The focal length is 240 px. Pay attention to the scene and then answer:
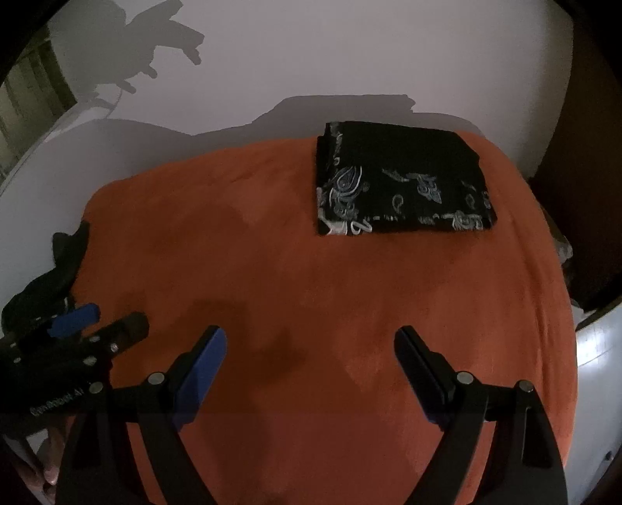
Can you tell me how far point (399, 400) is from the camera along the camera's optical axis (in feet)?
0.845

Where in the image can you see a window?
[23, 97]

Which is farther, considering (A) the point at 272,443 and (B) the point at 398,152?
(B) the point at 398,152

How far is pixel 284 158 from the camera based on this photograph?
515 mm

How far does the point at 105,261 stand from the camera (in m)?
0.461

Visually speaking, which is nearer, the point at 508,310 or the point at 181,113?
the point at 508,310

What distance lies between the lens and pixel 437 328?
0.961 ft

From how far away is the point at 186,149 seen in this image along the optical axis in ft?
2.549

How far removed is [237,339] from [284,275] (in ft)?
0.406

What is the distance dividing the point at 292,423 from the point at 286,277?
21.8 centimetres

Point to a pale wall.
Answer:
(350, 51)

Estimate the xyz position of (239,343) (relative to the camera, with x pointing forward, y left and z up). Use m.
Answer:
(0.330, 0.104, -0.118)

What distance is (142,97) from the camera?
1.816 feet

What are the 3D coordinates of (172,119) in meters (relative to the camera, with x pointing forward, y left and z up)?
(0.656, 0.507, 0.529)

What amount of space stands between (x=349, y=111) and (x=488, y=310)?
0.660m

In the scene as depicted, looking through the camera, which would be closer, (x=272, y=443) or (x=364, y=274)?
(x=272, y=443)

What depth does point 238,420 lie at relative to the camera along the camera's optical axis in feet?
0.888

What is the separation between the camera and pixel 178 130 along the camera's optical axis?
70.1cm

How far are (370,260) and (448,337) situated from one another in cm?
16.8
